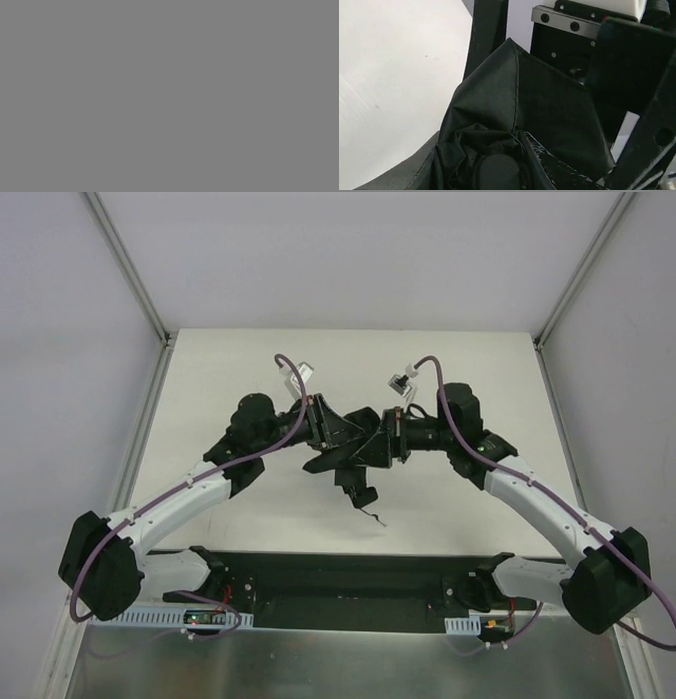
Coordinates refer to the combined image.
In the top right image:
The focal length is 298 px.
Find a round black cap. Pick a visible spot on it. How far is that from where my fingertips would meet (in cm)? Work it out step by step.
Where the fingertips would meet: pixel (484, 137), depth ≈ 14.9 cm
Round black cap: pixel (497, 182), depth ≈ 10.7 cm
Forward = object depth - fingertip depth = 10.7 - 14.9 = -4.2 cm
Right of the fingertips ≈ 0.5 cm
Down from the fingertips ≈ 1.1 cm
Straight-line distance = sqrt(forward^2 + right^2 + down^2) = sqrt((-4.2)^2 + 0.5^2 + 1.1^2) = 4.4 cm
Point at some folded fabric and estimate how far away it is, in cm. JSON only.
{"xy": [531, 99], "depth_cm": 14.1}
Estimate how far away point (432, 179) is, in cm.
9.8
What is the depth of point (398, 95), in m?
0.450
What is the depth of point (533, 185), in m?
0.098
